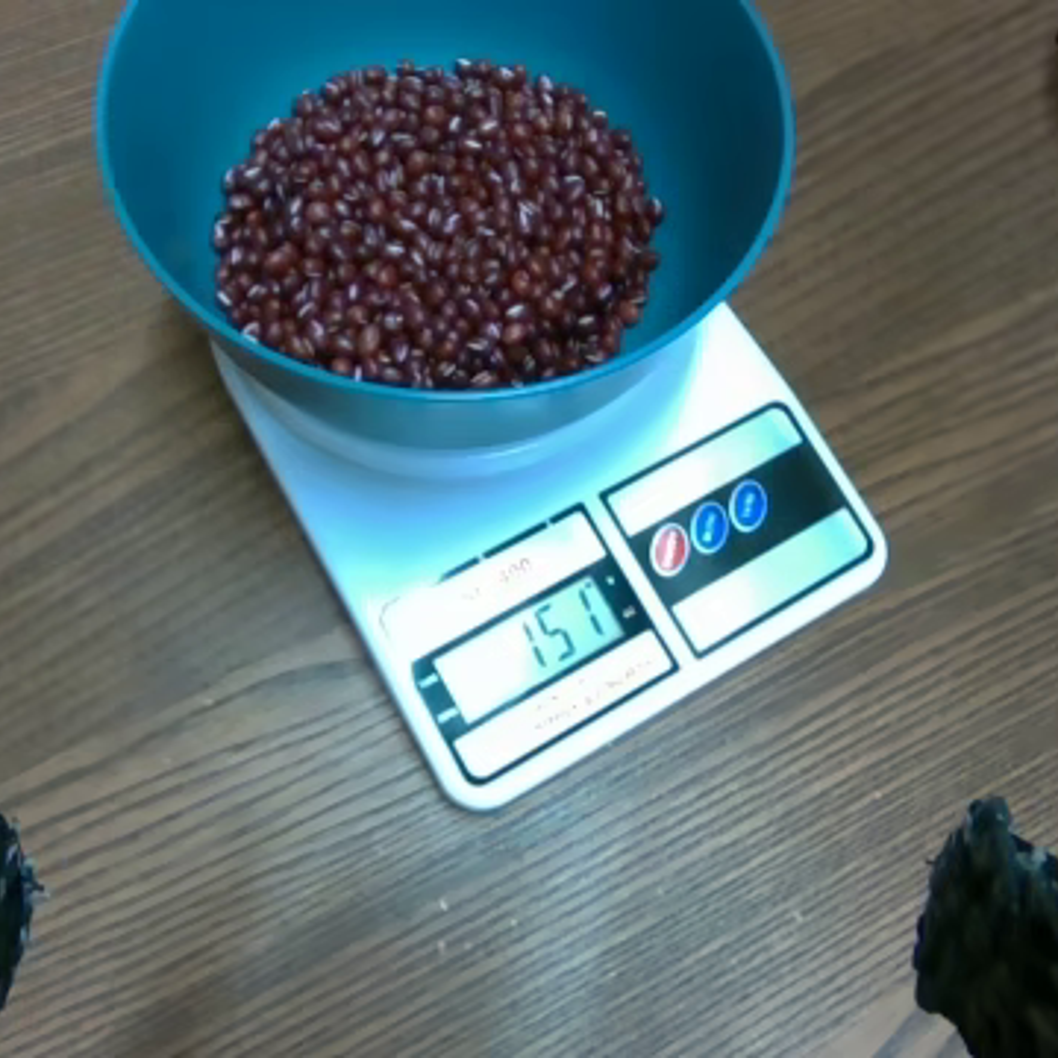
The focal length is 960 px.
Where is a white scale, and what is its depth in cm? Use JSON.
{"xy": [565, 571], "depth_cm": 27.3}
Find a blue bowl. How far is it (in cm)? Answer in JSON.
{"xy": [671, 60], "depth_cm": 27.0}
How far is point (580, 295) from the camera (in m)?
0.27
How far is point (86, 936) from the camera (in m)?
0.25
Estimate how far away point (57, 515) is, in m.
0.29
